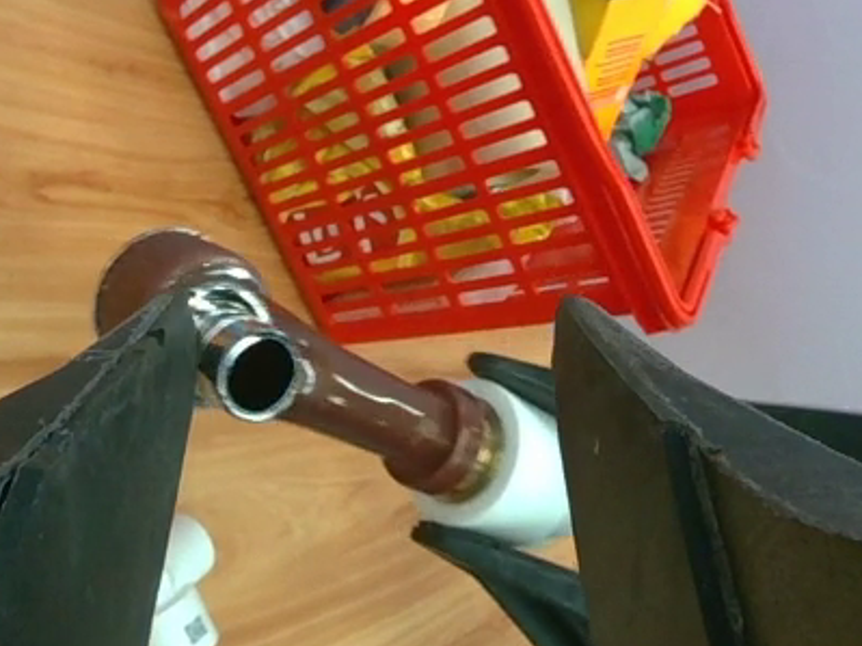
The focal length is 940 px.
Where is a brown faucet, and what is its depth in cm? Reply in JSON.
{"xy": [279, 372], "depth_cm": 17.3}
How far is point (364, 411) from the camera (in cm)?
19.3
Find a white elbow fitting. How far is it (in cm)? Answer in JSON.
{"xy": [184, 634], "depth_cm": 41.8}
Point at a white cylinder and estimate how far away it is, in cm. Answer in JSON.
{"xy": [515, 508], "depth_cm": 22.3}
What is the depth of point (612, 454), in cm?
11.1
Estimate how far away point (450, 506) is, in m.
0.224
